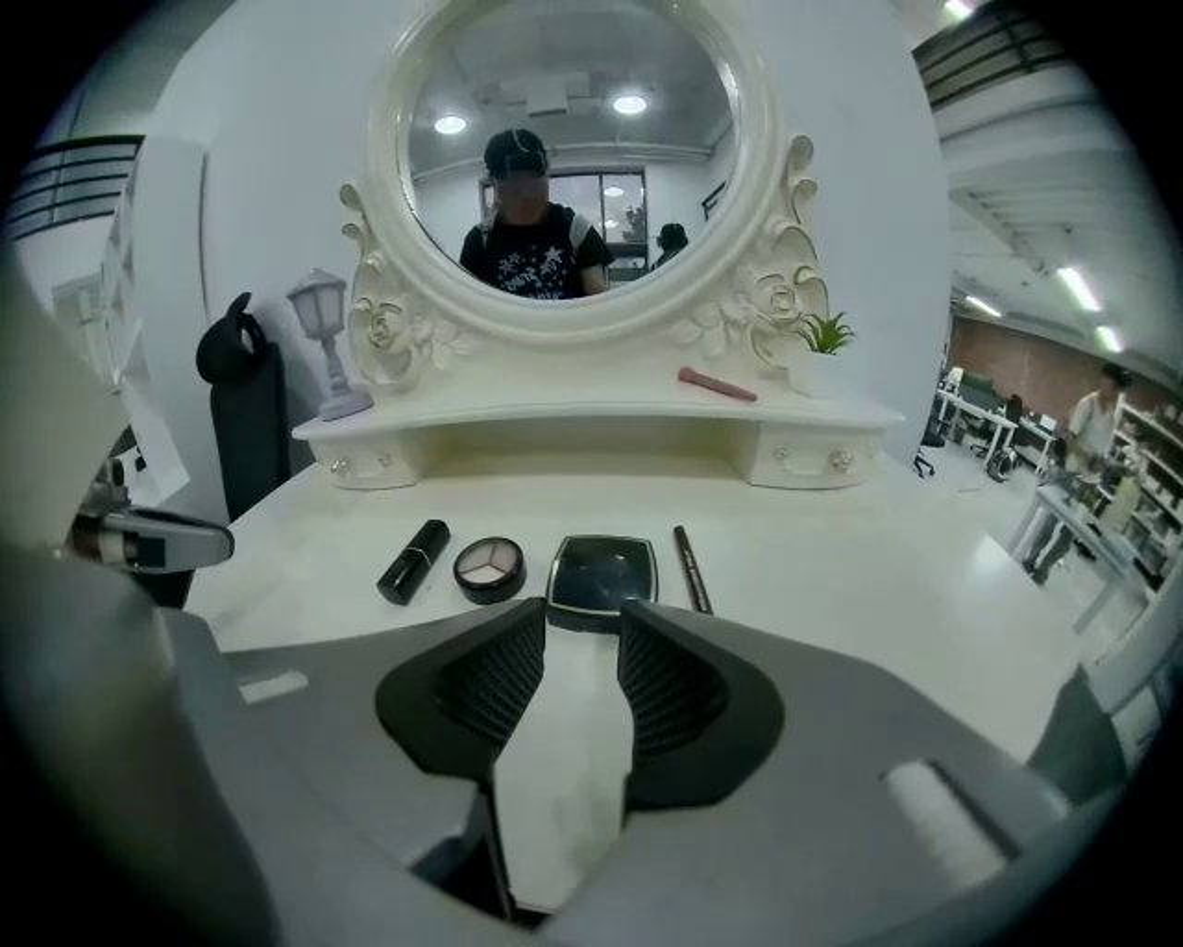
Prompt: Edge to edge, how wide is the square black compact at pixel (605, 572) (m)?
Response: about 0.066 m

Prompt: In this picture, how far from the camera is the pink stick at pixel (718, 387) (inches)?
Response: about 10.1 in

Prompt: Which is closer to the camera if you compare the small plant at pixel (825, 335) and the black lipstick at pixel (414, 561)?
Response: the black lipstick

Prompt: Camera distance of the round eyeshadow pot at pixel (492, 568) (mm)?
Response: about 173 mm

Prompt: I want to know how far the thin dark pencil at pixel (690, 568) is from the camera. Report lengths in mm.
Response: about 182 mm

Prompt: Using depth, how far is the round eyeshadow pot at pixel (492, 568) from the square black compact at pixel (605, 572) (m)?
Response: about 0.074 m

